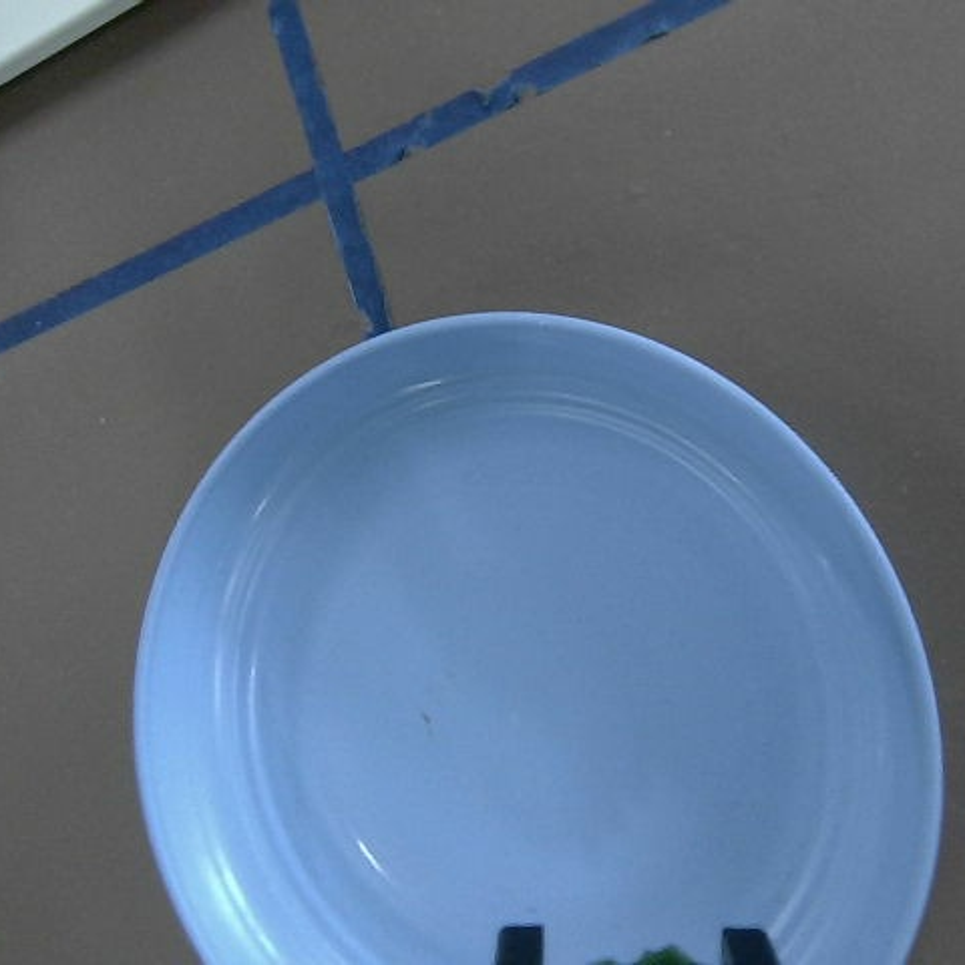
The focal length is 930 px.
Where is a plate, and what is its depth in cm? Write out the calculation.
Pixel: (511, 662)
Edges: (141, 639), (919, 639)
Apparent span = 919 - 141 = 778 px
True span ≈ 19.5 cm
Depth = focal length × true span / apparent span = 930 × 19.5 / 778 = 23.3 cm
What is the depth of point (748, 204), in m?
0.228
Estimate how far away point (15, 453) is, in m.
0.298
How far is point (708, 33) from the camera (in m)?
0.232
